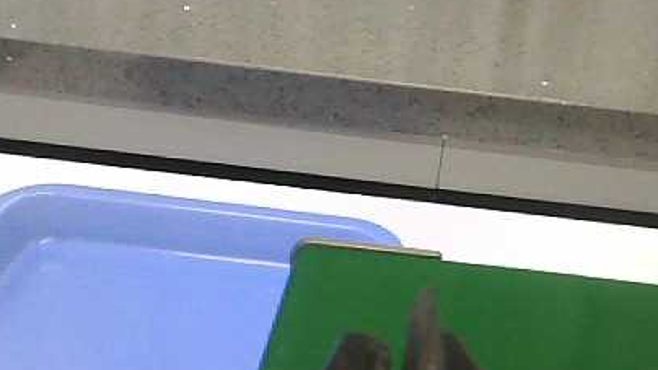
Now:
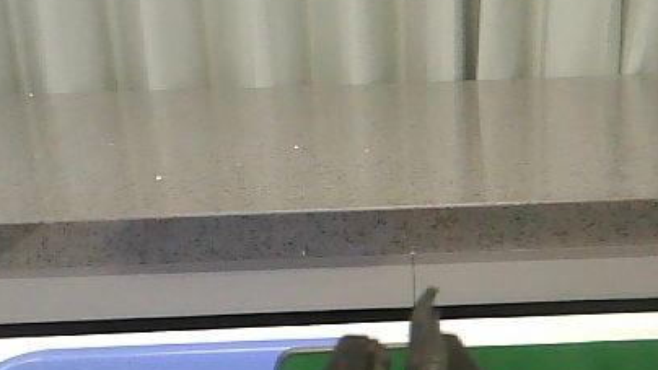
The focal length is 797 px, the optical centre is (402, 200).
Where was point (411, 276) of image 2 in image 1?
[438, 158]
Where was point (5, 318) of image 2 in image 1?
[20, 136]
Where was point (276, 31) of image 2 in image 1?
out of view
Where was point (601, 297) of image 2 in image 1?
[630, 209]
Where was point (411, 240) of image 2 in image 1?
[445, 123]
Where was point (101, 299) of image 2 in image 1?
[119, 132]
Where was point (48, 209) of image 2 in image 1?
[69, 29]
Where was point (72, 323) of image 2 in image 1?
[88, 151]
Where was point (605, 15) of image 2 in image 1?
out of view
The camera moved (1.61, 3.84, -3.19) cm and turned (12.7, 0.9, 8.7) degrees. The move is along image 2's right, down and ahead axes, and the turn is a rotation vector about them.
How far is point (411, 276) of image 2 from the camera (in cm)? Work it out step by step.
Match in image 1: (438, 158)
Lens distortion: small
Corrected for the turn = (438, 158) rotated by (-12.7, -0.9, -8.7) degrees = (433, 331)
Shift in y = 331 - 276 = 55 px
Pixels from centre = 331 - 200 = 131 px
Depth = (focal length * move down - pixels from centre * move ahead) / shift = (797 * 3.84 - 131 * (-3.19)) / 55 = (3060.48 - (-417.89)) / 55 = 3478.37 / 55 = 63.2 cm
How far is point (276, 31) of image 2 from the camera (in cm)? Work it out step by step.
Match in image 1: out of view, so can't triangulate
Estimated depth: about 113.3 cm
